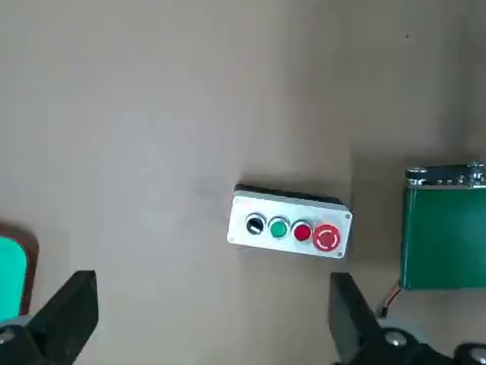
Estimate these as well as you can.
Left or right: which way must the jaws travel to line up with the control box at <277, 220>?

Right

Which direction and how far sideways to align the fingertips with the round red button at <327, 237> (centimeters)?

12.6 centimetres to the right

Suppose you drive the end effector forward by 66 centimetres. Would you still come up short of the control box at <277, 220>?

No

In the direction the gripper is pointing, how far off is the round red button at <327, 237> (centimeters)?

37.5 centimetres

